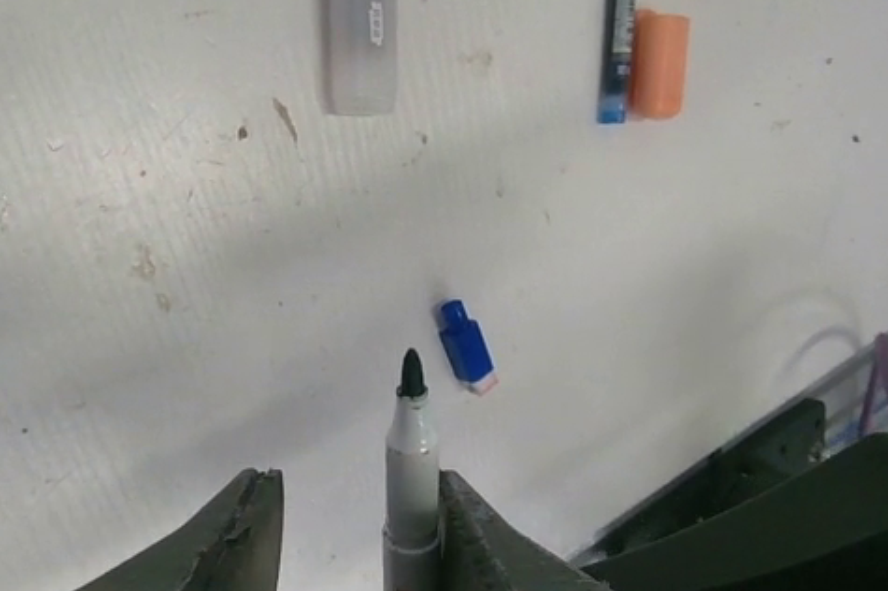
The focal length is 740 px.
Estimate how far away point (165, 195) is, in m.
0.23
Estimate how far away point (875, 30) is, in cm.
41.0
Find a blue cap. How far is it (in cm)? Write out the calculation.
Pixel: (468, 345)
Opposite edges: (447, 299), (482, 392)
Apparent size = √((482 - 447)² + (392 - 299)²) = 99 px
Actual size ≈ 4.1 cm
Depth = focal length × actual size / apparent size = 740 × 4.1 / 99 = 30.6 cm
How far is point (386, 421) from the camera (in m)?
0.29
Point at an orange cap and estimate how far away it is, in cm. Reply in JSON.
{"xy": [658, 66], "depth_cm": 30.6}
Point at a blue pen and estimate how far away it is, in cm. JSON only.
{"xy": [623, 23], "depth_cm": 30.1}
